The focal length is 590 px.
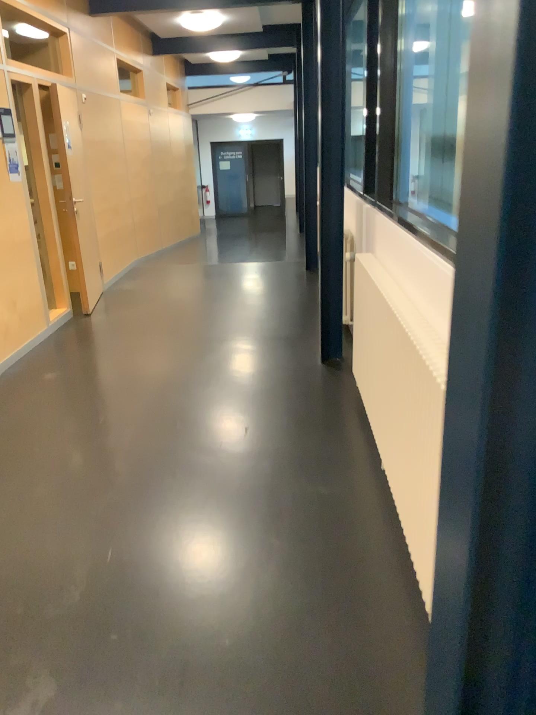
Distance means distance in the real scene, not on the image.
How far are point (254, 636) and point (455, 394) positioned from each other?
144 centimetres

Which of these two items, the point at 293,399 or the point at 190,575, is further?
the point at 293,399

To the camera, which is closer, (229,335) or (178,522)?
(178,522)

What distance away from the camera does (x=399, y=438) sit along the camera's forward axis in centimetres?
221

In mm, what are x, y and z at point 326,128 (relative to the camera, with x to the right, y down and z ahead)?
(368, -1362, 3639)

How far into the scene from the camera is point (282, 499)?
2.57 metres

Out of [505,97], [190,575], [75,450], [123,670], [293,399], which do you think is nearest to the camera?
[505,97]

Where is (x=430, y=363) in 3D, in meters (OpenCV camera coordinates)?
(0.52, 0.04, 1.88)

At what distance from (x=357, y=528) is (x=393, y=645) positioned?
59 cm

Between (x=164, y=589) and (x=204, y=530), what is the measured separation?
1.14ft

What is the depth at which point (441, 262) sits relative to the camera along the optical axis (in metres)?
2.08

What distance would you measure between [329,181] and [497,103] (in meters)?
3.18

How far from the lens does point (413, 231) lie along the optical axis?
256 cm

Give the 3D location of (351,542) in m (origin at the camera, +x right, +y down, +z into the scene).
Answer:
(0.33, 0.74, 2.28)

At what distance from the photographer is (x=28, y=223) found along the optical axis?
4.59m

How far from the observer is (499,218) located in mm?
681

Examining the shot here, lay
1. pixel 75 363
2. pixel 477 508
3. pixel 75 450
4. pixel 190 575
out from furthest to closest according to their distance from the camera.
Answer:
pixel 75 363 > pixel 75 450 > pixel 190 575 > pixel 477 508

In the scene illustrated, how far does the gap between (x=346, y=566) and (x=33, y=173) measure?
13.1 ft

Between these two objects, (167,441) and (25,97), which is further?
(25,97)

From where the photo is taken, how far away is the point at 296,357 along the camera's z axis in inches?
168

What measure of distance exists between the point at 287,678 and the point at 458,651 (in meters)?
1.02

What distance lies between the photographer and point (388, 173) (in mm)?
3734

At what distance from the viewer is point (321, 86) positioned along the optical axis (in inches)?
140
